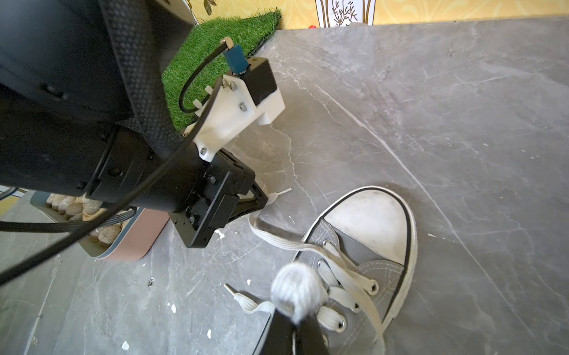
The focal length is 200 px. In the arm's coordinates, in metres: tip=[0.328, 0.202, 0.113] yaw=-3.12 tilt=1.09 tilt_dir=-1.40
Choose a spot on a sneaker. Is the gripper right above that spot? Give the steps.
Sneaker: at (358, 245)
Going straight down, the gripper lands at: (324, 308)
Gap right in the picture ~ 0.037 m
Gap up in the picture ~ 0.036 m
Picture right, in the arm's axes = (cos(yaw), sin(yaw)) = (cos(-3.12), sin(-3.12)) = (-1.000, -0.022)
Picture up, in the arm's axes = (-sin(yaw), cos(yaw)) = (0.022, -1.000)
Move = gap right * picture right + gap up * picture up = 0.037 * (-1.000, -0.022) + 0.036 * (0.022, -1.000) = (-0.036, -0.037) m
New position = tip + move = (0.328, 0.202) + (-0.036, -0.037) = (0.292, 0.165) m
Distance to move = sqrt((-0.036)**2 + (-0.037)**2) = 0.052 m
Lined up (within 0.02 m)? 0.052 >= 0.02, so no
